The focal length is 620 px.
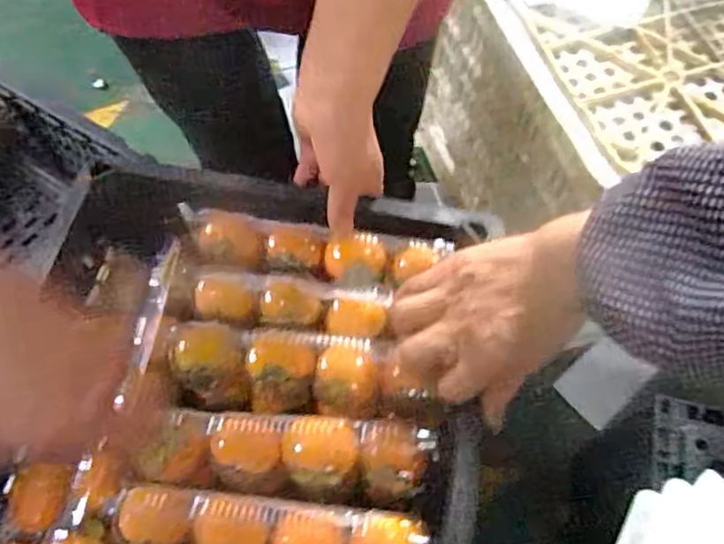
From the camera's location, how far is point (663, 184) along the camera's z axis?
0.265 metres

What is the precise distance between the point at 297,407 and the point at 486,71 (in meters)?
0.395

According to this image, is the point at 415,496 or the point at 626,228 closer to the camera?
the point at 626,228

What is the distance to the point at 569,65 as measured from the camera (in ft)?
1.735

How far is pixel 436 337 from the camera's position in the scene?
1.335 ft

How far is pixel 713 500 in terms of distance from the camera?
43.7 centimetres

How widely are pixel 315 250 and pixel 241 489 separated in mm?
189

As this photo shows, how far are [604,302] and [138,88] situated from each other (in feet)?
2.695

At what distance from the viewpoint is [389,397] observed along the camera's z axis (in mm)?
452

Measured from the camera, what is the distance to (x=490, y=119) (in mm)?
664

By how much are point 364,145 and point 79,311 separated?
0.896 ft

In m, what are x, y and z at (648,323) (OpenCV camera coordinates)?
(0.117, 0.021, 0.254)

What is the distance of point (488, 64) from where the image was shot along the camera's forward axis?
0.634 m

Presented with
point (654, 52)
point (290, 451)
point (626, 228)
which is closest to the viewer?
point (626, 228)

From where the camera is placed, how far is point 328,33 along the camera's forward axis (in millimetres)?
397

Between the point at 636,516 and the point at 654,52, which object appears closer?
the point at 636,516

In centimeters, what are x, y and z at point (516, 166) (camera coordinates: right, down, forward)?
(15.8, -10.8, 63.3)

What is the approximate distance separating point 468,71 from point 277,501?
19.27 inches

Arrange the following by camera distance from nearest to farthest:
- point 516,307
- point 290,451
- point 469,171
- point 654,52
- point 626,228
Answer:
point 626,228, point 516,307, point 290,451, point 654,52, point 469,171

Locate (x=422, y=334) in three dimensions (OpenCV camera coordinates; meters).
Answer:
(0.040, 0.041, 0.413)

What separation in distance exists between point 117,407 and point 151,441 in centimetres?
4.3

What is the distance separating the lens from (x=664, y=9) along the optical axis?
55.0 centimetres

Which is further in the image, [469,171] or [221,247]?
[469,171]
